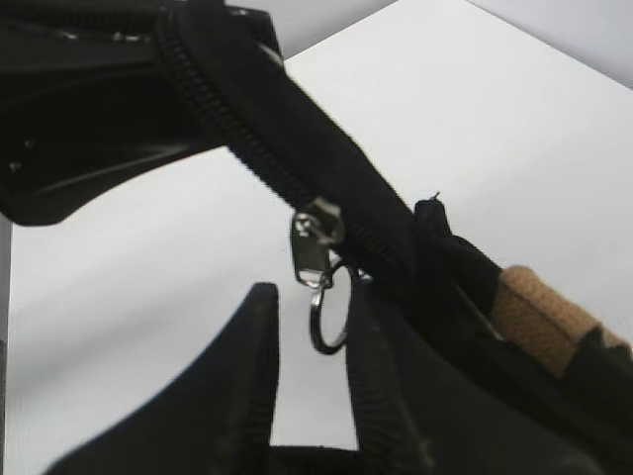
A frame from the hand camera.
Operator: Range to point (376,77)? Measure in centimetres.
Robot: around 50.3 cm
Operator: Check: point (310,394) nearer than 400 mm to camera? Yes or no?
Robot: yes
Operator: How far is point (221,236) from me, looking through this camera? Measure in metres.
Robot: around 0.441 m
